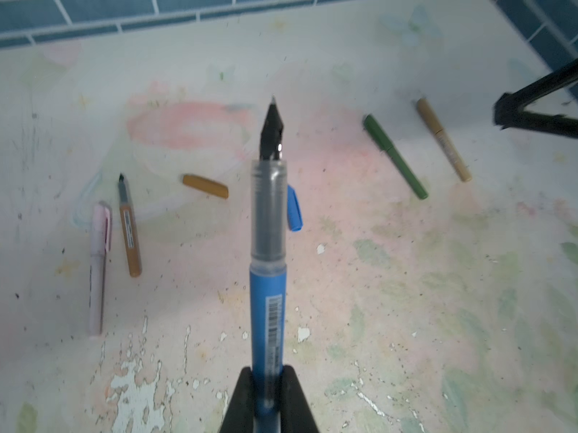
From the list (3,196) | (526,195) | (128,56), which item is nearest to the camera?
(3,196)

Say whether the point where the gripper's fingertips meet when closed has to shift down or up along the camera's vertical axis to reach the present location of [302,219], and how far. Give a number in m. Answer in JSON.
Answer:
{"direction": "up", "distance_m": 0.053}

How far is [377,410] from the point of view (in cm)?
24.6

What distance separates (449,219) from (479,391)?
189 mm

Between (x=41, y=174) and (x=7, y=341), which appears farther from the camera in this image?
(x=41, y=174)

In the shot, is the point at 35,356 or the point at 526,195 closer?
the point at 35,356

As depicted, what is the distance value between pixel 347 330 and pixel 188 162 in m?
0.274

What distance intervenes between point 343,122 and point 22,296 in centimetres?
44.1

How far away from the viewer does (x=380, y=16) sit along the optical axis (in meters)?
0.494

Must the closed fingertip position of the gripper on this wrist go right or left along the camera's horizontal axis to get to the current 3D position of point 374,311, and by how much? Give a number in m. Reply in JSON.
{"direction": "right", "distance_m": 0.107}

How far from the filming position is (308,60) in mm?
420

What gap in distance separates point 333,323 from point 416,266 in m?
0.128

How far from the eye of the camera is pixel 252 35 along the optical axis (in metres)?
0.420

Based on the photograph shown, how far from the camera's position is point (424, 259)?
0.321 meters

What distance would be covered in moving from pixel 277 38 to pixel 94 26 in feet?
0.924

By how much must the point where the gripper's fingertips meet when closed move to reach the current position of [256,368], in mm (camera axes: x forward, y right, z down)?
(-11, -1, -10)

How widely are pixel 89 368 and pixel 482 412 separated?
1.345 feet

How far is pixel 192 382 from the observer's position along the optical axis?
0.730ft

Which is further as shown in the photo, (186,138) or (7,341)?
(186,138)

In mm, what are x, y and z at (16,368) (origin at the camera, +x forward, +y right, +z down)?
(198, -263, 136)

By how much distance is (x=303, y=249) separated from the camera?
0.970ft

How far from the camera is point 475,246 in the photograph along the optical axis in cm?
34.1

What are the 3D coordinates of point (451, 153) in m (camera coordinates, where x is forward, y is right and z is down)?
(0.393, 0.237, -0.085)

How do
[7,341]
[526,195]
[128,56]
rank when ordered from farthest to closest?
[526,195] > [128,56] > [7,341]

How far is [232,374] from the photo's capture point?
0.232 meters

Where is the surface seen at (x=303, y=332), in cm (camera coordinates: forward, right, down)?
(26.1, 1.5, 12.0)

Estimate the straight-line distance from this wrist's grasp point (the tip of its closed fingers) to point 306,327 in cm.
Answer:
18.5
